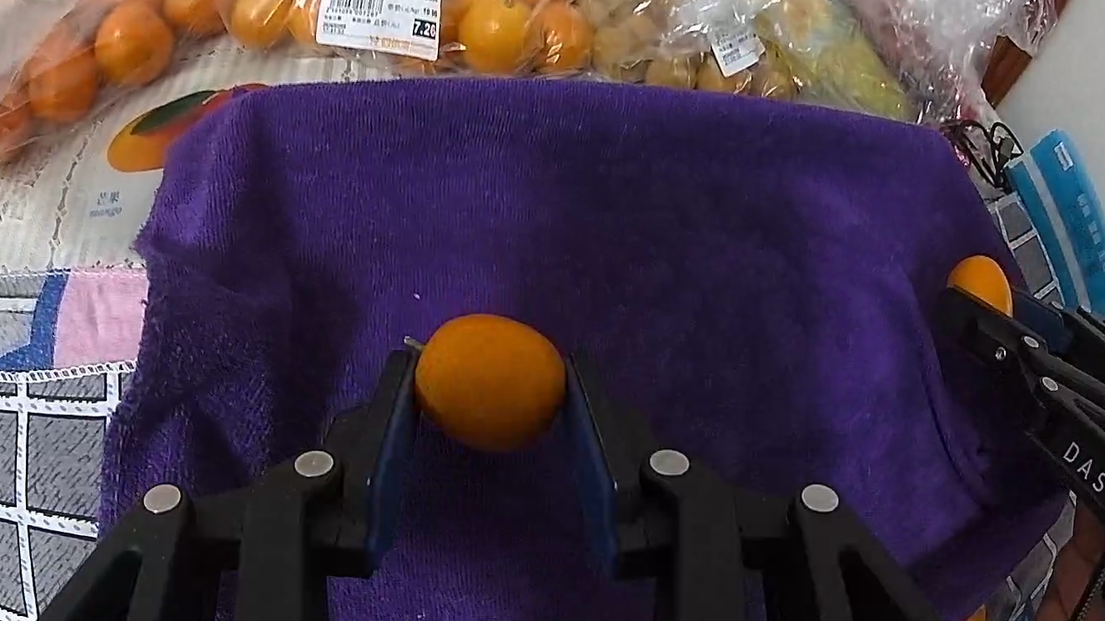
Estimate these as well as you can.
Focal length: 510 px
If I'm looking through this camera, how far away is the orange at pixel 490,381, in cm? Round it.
approx. 10 centimetres
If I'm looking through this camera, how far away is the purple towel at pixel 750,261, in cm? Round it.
approx. 17 centimetres
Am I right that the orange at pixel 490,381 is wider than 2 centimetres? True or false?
true
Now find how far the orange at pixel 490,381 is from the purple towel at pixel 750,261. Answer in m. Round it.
approx. 0.12 metres
